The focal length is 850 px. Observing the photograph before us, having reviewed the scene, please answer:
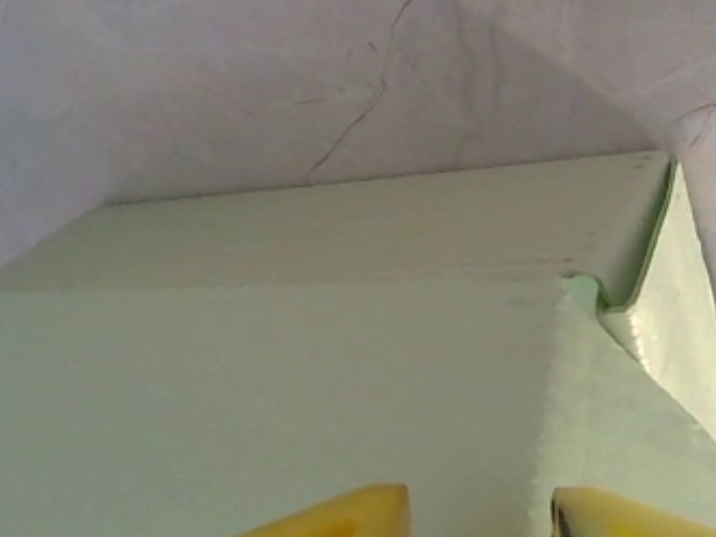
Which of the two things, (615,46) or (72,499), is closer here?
(615,46)

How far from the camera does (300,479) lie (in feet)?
0.395

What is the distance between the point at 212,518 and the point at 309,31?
8.5 cm

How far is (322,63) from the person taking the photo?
158 millimetres

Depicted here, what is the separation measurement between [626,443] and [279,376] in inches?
2.04

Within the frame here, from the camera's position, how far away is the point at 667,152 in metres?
0.133

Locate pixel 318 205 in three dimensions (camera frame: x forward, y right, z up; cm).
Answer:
(16.7, -0.7, 1.2)

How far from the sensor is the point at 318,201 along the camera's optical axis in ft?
0.557

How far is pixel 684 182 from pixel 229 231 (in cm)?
8.7

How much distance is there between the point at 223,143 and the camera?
185 millimetres

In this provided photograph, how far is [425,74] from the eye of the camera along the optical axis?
0.485 ft

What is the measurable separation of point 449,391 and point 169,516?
49 mm

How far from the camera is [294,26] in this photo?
0.156m

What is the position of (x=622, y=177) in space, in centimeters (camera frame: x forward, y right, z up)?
(13.0, 4.2, 1.4)

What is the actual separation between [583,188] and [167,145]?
0.334 feet

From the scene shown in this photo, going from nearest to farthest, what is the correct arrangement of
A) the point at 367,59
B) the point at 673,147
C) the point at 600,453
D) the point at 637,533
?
1. the point at 637,533
2. the point at 600,453
3. the point at 673,147
4. the point at 367,59

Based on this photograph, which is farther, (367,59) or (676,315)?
(367,59)

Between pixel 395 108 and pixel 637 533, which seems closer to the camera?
pixel 637 533

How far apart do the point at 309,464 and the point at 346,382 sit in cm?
1.2

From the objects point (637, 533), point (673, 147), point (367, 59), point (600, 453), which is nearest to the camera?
point (637, 533)

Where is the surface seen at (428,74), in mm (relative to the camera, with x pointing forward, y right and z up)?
(148, 12, 34)

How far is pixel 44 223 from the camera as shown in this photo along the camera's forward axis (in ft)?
0.794

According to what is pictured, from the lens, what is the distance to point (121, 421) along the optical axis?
0.148 metres
